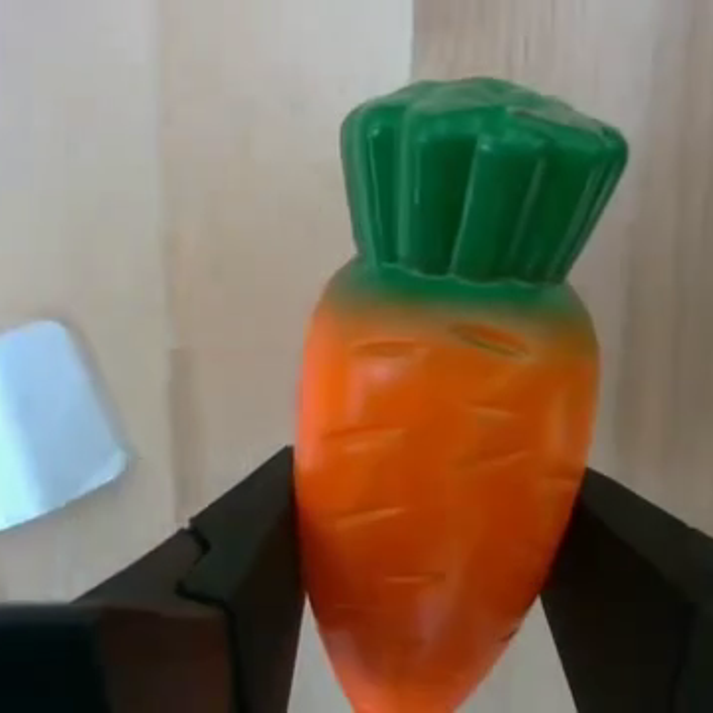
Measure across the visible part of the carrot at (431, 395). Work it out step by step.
Real size ≈ 3.6 cm
Edge pixels: (302, 380), (593, 416)
Apparent size = sqrt((593 - 302)^2 + (416 - 380)^2) = 293 px
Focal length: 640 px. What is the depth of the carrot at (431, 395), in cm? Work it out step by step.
Distance from the camera = focal length * real size / apparent size = 640 * 3.6 / 293 = 7.9 cm
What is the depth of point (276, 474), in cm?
9.3
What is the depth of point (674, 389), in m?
0.170
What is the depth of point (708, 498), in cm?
17.7
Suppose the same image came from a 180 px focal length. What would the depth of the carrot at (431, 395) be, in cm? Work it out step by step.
Distance from the camera = focal length * real size / apparent size = 180 * 3.6 / 293 = 2.2 cm
